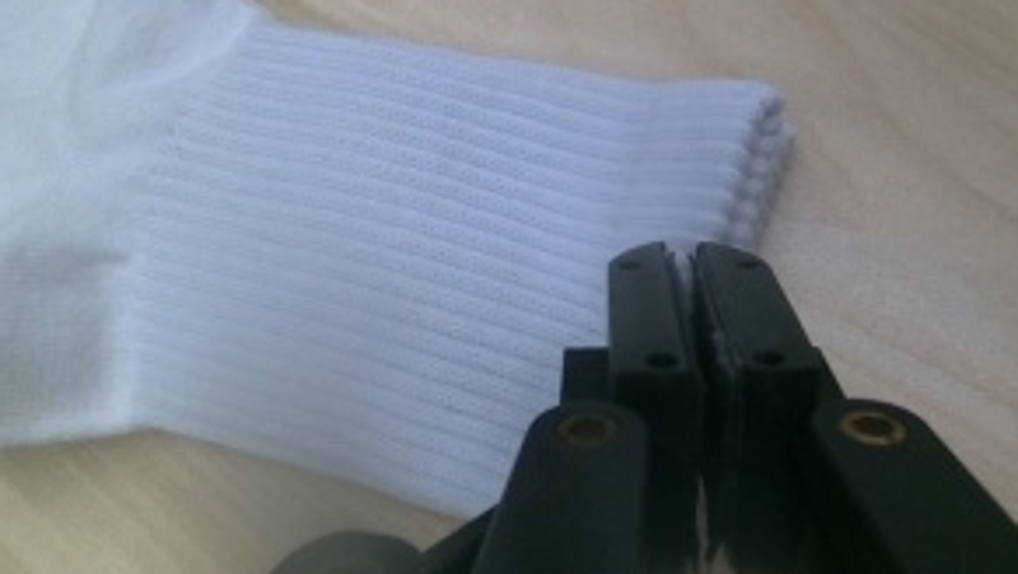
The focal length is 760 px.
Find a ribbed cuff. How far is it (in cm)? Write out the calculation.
Position in the image: (407, 187)
Endpoints: (427, 501), (482, 56)
Size in pixels = sqrt((482 - 427)^2 + (501 - 56)^2) = 448 px
Real size ≈ 7.1 cm
Depth = focal length * real size / size in pixels = 760 * 7.1 / 448 = 12.0 cm
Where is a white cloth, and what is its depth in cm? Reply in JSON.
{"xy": [246, 232], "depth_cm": 12.3}
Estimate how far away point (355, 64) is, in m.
0.13
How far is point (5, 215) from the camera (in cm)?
13.0
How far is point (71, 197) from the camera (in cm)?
13.0
